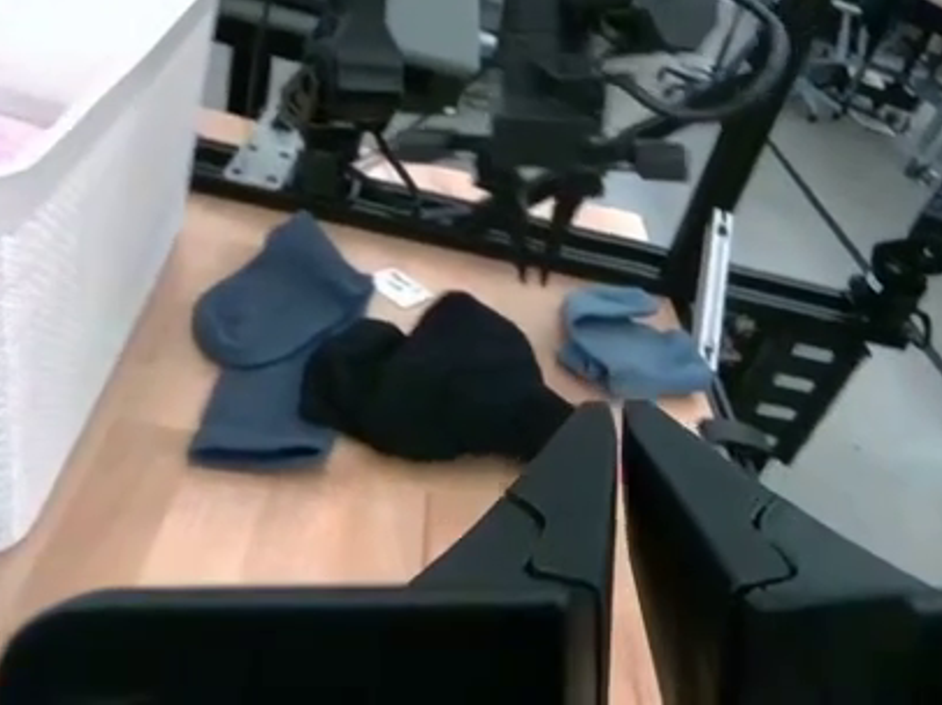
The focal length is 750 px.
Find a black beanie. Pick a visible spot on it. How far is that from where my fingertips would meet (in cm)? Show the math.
Where the fingertips would meet: pixel (612, 426), depth: about 11.0 cm
Black beanie: pixel (435, 393), depth: about 48.7 cm
Ahead = object depth - fingertip depth = 48.7 - 11.0 = 37.7 cm
Right of the fingertips: about -8.0 cm
Down from the fingertips: about 4.4 cm
Total distance = sqrt(ahead^2 + right^2 + down^2) = sqrt(37.7^2 + (-8.0)^2 + 4.4^2) = 38.8 cm
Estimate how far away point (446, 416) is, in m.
0.48
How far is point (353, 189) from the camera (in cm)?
72.8
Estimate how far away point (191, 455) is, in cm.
43.9
